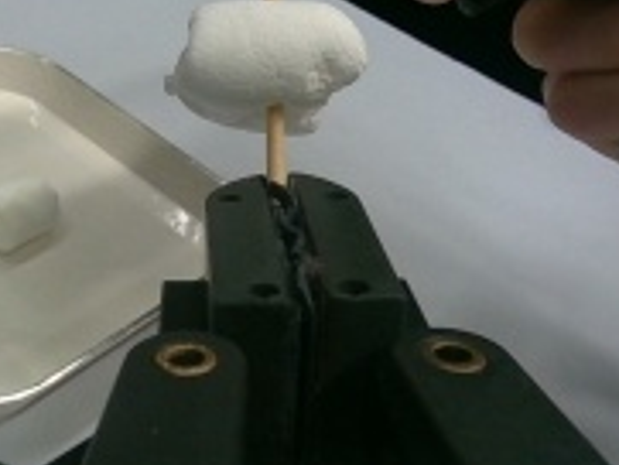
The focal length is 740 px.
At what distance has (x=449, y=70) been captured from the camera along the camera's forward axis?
54.5cm

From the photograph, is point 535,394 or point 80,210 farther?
point 80,210

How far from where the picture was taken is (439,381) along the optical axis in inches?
2.86

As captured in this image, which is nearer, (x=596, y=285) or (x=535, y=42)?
(x=535, y=42)

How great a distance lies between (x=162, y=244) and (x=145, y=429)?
8.47 inches

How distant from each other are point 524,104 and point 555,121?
37.1 centimetres

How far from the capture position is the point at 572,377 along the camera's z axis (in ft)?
1.02

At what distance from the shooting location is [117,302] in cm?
24.1

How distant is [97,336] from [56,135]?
4.37 inches

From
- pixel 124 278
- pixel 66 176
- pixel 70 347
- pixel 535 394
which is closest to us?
pixel 535 394

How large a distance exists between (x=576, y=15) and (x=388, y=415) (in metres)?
0.13

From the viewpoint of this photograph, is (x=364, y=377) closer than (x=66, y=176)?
Yes

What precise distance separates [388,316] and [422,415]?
1.5 centimetres

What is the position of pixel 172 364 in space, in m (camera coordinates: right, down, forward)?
(-0.014, 0.013, 0.073)

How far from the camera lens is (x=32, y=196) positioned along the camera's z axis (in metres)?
0.24

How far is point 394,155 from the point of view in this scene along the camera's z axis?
40.7 cm

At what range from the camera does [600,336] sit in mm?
344

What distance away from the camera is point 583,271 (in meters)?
0.38

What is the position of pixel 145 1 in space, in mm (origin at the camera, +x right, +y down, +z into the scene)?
(-101, -142, 443)

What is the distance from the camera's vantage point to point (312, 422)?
0.08 metres

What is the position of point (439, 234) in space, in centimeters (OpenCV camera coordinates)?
(5.9, 0.1, 36.1)

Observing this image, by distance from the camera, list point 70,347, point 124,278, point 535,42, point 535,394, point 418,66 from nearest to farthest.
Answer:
point 535,394, point 535,42, point 70,347, point 124,278, point 418,66
